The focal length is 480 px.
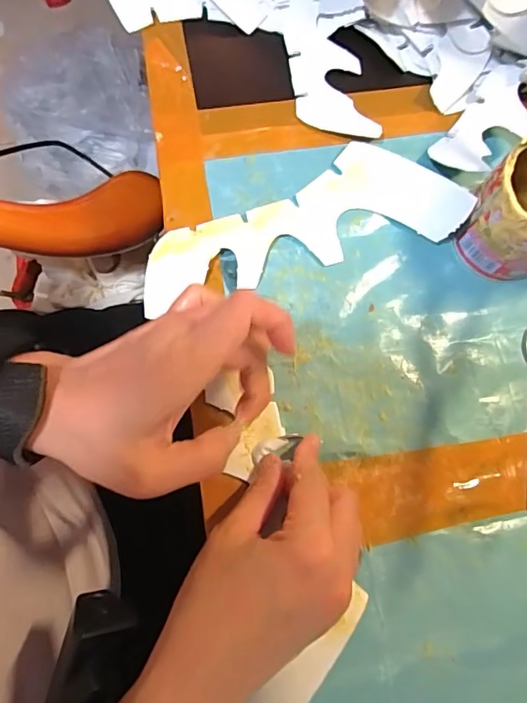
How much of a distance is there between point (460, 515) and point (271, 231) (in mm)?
216

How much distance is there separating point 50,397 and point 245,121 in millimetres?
240

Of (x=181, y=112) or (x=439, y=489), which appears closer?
(x=439, y=489)

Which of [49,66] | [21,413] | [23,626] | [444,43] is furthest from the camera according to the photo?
[49,66]

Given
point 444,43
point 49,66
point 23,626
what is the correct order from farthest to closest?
point 49,66, point 444,43, point 23,626

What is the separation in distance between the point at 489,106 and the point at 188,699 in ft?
1.290

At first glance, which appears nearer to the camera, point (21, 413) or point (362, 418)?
point (21, 413)

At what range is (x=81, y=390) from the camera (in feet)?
0.744

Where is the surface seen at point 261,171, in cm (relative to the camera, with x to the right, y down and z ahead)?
(-0.1, -12.6, 33.9)

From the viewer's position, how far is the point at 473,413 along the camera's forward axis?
30.4cm

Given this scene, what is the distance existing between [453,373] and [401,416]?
46 mm

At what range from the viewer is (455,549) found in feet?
0.936

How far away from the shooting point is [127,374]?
8.70 inches

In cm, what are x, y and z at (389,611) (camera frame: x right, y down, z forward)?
(7.4, 15.2, 27.9)

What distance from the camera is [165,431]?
0.223m

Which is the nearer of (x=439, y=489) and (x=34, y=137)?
(x=439, y=489)

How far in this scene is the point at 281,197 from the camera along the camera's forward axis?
33.4 centimetres

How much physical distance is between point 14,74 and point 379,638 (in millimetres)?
1165

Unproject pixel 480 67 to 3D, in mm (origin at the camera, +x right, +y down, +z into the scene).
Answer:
(156, -203, 343)

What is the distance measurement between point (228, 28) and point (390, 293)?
240 mm

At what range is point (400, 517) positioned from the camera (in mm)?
289

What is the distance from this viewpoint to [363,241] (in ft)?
1.080

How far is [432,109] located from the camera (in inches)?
13.80
